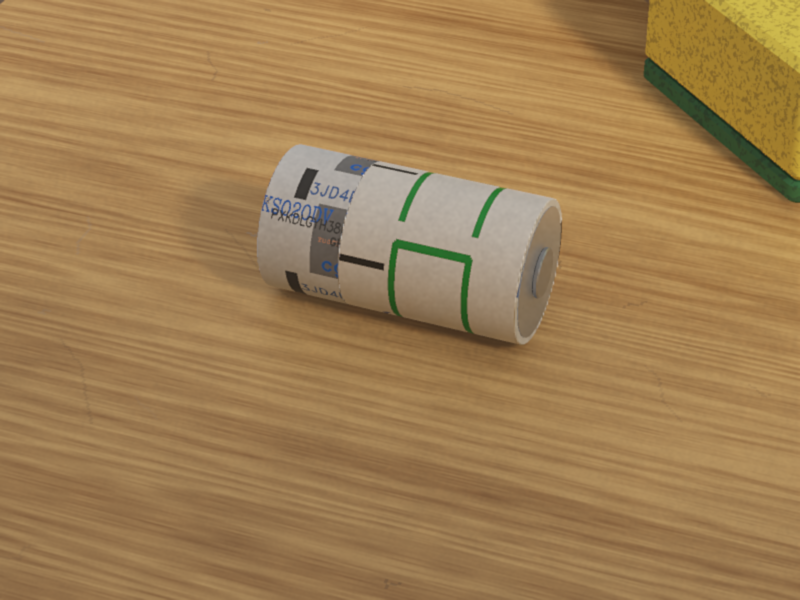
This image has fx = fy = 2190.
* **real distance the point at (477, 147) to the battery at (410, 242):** 89 millimetres.
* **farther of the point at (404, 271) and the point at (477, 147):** The point at (477, 147).
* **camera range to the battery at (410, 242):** 474 millimetres.
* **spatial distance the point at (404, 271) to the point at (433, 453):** 43 millimetres.
